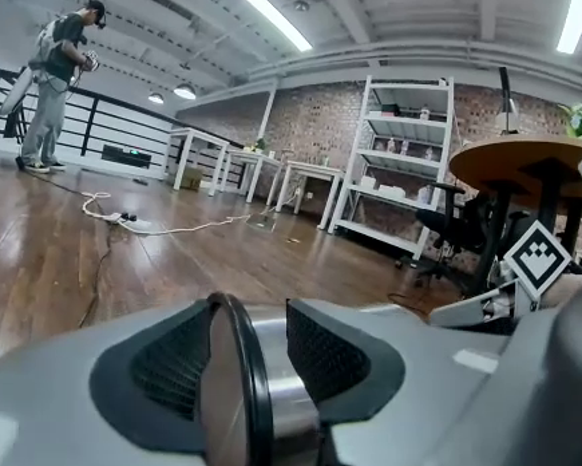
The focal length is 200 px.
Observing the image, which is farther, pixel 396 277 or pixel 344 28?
pixel 344 28

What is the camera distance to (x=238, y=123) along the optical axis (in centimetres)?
428.4

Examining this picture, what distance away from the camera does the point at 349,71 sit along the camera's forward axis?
2809 millimetres

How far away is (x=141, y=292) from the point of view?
43.0cm

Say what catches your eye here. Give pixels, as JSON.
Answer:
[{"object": "person", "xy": [63, 79]}, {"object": "wastebasket", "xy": [269, 414]}]

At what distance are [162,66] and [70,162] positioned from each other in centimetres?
464.5

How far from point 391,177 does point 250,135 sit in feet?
9.883

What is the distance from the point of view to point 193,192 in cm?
229.7

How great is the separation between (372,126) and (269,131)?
83.88 inches

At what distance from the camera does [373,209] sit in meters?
2.763

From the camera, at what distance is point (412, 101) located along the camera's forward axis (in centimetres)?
210.8

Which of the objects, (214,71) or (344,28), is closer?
(344,28)

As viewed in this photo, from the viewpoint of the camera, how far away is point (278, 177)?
347.6cm

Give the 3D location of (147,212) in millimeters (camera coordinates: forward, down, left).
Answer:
(1007, -105, 846)

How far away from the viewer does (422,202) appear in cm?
201.3

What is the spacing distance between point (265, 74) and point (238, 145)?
170.3 cm

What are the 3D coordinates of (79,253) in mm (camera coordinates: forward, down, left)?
(418, 92, 635)
